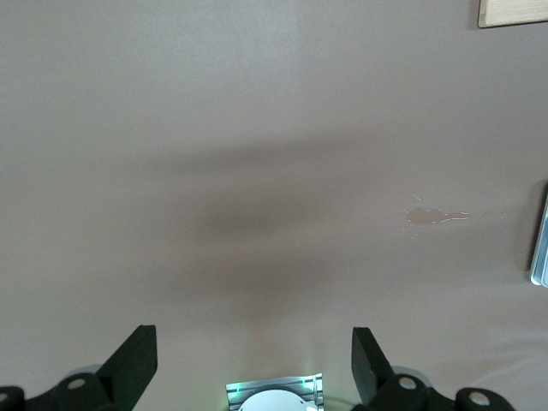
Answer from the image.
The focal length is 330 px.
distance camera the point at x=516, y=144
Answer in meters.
roughly 0.527 meters
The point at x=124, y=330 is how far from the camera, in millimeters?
roughly 598 millimeters
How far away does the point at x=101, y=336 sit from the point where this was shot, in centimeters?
roughly 59.8 centimeters
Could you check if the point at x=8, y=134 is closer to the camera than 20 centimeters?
no
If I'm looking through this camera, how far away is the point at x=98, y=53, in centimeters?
roughly 43.7 centimeters
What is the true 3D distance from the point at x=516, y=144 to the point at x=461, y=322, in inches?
roughly 13.8 inches
